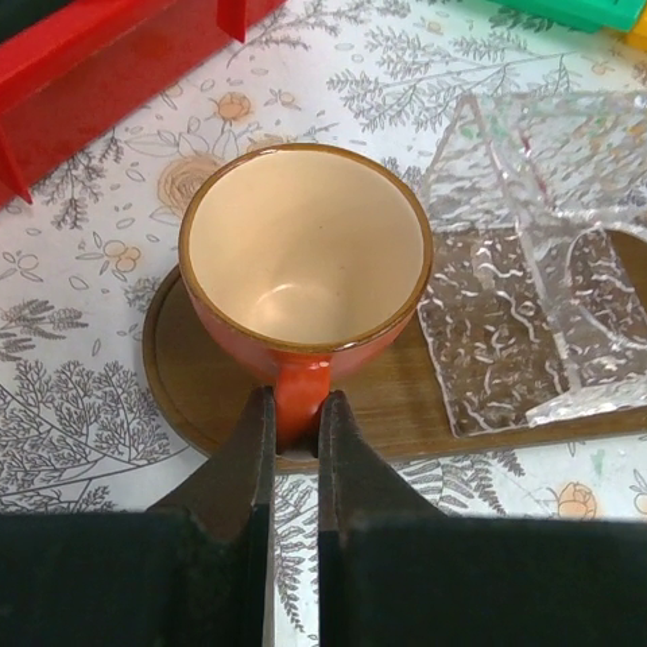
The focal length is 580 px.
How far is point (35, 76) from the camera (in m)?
0.203
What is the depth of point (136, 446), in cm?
22.4
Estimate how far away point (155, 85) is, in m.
0.288
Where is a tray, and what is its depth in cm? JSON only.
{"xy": [200, 384], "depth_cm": 21.0}
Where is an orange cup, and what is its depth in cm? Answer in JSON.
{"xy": [306, 235], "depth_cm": 16.7}
